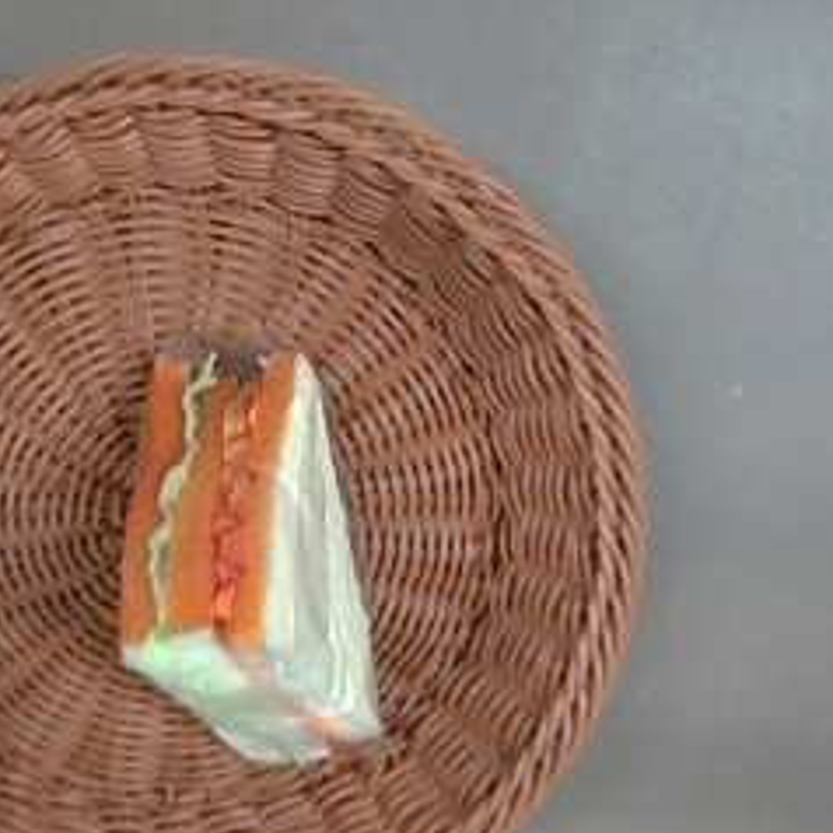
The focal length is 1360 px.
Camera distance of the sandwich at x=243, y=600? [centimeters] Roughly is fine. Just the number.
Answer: 35
